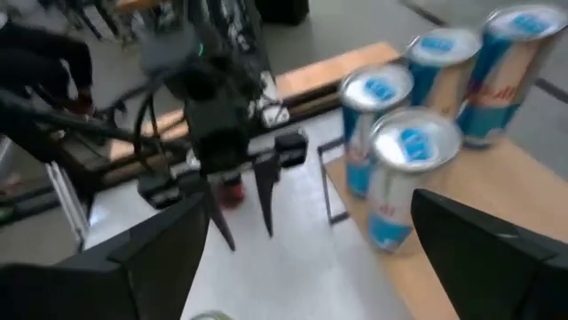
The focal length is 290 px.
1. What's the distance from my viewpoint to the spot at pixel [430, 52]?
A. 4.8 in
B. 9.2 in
B. 9.2 in
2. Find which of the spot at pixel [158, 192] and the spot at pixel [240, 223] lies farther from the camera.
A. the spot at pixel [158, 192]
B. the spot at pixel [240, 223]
B. the spot at pixel [240, 223]
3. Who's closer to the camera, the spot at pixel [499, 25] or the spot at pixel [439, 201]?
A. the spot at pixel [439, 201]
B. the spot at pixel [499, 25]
A. the spot at pixel [439, 201]
